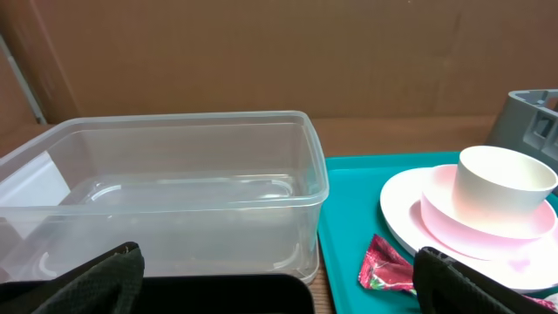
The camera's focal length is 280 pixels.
- Which thirds line would the wrapper have to cross the centre of the frame to reach: right or left?
1: right
2: left
- 2
- Sorting detections by x ascending, would the wrapper come before or after an object sitting exactly at the image centre?
1: before
2: after
- 2
